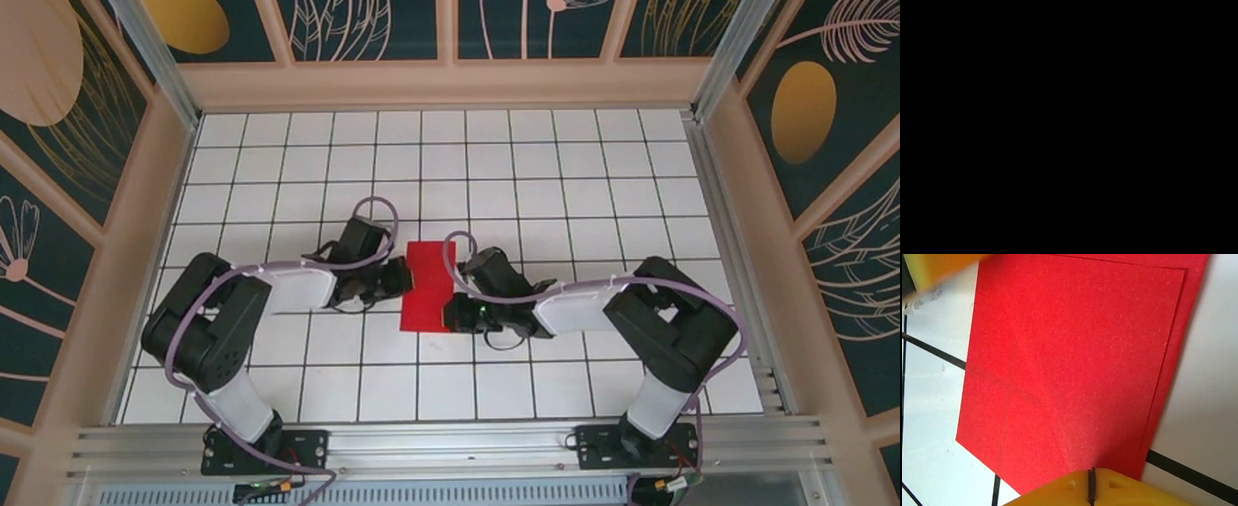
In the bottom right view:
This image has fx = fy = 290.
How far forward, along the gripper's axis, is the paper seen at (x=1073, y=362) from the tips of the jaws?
About 21 mm
